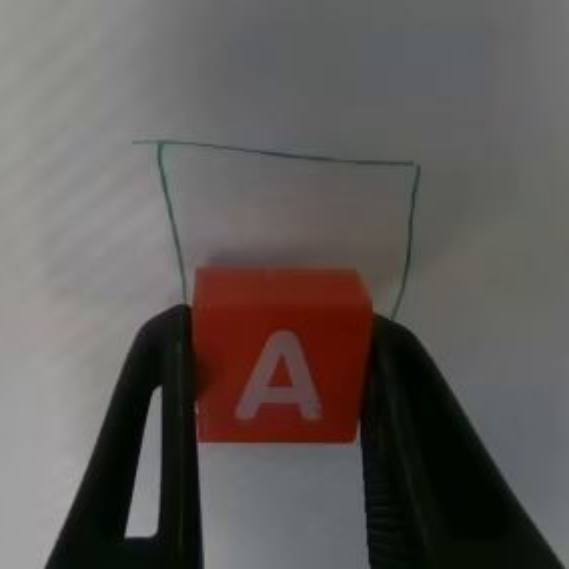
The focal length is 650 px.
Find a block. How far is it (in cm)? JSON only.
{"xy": [279, 319], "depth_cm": 10.5}
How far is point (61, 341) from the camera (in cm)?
13.9
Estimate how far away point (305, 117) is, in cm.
11.6
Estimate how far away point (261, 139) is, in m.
0.118
